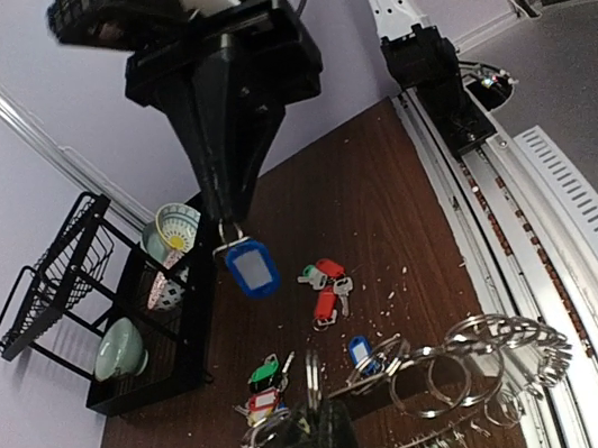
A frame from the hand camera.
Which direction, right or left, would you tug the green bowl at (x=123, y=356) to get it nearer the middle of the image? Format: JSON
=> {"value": "right"}
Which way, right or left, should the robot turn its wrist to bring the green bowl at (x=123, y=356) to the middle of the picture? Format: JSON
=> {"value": "left"}
